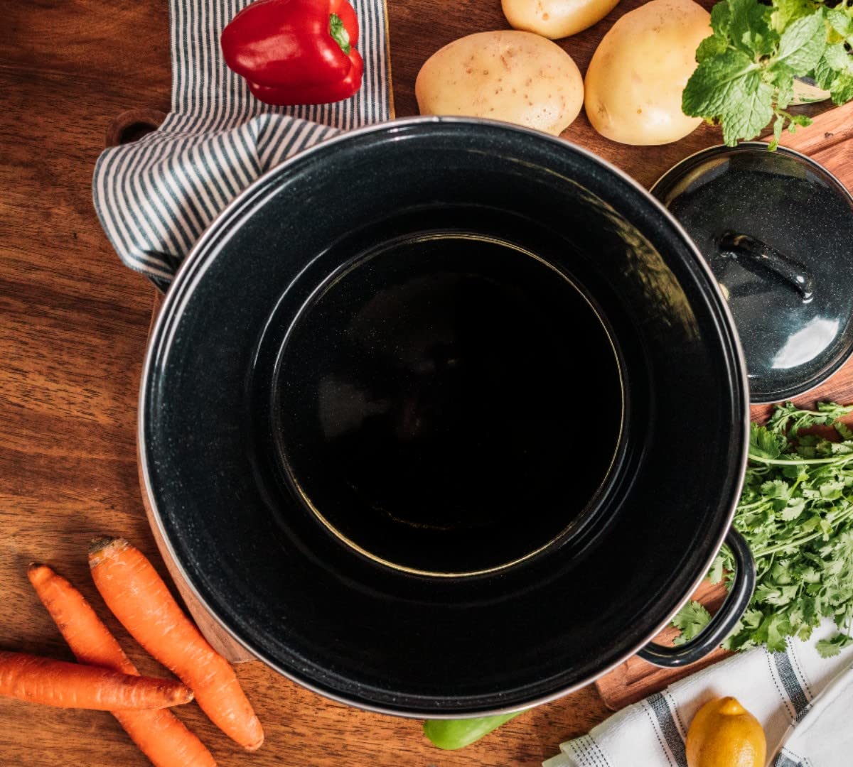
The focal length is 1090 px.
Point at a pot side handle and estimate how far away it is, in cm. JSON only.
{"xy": [721, 616], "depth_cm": 60.7}
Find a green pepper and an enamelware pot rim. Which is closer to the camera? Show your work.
Green pepper: pixel (462, 729), depth ≈ 66.6 cm
Enamelware pot rim: pixel (197, 274), depth ≈ 54.5 cm
Comparison: 54.5 < 66.6
Closer to the camera: enamelware pot rim
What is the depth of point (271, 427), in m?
0.639
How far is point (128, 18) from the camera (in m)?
0.648
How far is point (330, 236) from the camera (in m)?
0.610
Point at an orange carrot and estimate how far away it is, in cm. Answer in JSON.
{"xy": [170, 636], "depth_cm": 70.0}
